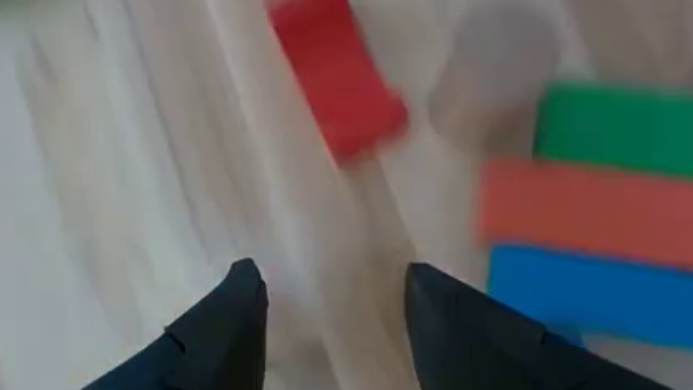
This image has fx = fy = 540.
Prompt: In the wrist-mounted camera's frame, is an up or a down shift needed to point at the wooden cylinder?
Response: up

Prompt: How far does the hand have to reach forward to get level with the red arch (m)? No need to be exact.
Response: around 0.11 meters

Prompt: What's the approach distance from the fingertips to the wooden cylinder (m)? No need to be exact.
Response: around 0.06 meters

